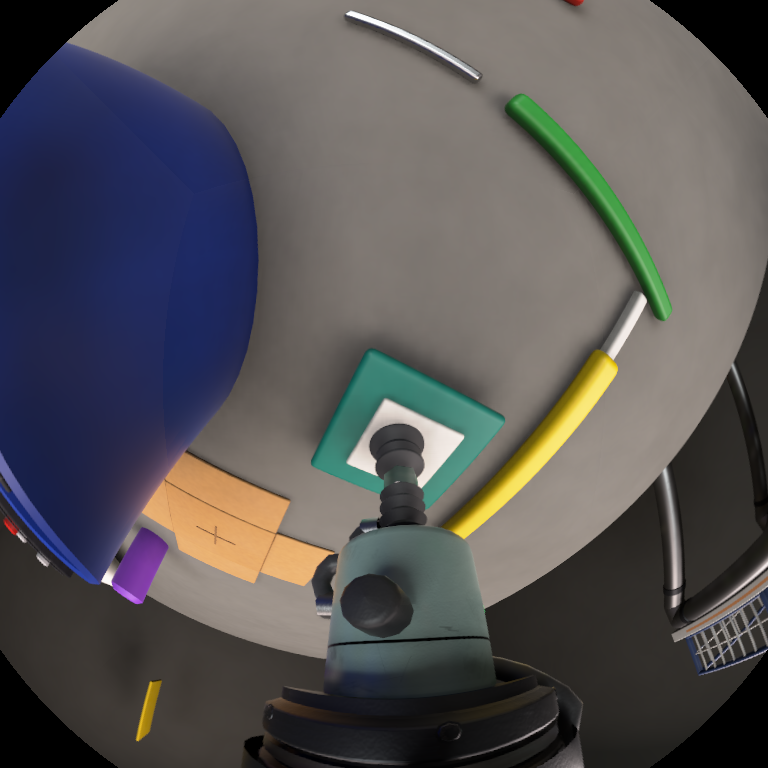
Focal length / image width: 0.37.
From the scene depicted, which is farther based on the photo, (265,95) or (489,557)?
(489,557)

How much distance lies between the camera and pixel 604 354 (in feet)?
0.36

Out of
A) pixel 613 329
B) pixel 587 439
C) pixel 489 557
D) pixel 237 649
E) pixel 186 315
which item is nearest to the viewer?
pixel 186 315

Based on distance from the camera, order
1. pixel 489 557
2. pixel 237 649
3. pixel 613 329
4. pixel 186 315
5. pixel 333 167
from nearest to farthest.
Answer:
pixel 186 315
pixel 333 167
pixel 613 329
pixel 489 557
pixel 237 649

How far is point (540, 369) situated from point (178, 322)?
14.8 cm

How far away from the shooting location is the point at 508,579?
24.2cm

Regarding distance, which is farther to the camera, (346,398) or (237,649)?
(237,649)

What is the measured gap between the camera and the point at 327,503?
16.9 cm

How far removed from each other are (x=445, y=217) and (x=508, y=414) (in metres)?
0.10

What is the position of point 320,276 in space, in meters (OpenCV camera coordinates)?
(-0.026, -0.044, 0.107)

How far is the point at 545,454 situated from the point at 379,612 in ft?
0.43

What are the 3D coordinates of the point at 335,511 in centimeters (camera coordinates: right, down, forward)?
(-3.2, 8.5, 17.3)

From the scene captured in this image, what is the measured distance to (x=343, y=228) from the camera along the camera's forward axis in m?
0.10

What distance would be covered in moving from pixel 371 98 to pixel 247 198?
65mm

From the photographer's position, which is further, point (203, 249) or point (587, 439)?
point (587, 439)

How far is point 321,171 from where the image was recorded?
0.09 meters

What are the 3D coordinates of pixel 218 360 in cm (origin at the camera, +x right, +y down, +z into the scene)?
(-6.1, -0.9, 9.2)

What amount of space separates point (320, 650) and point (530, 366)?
842 millimetres

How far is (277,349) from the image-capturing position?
121 millimetres

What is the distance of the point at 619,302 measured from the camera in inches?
4.19

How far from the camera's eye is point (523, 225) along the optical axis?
0.10 metres

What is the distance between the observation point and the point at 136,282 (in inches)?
1.61

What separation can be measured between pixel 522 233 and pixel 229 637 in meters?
2.46
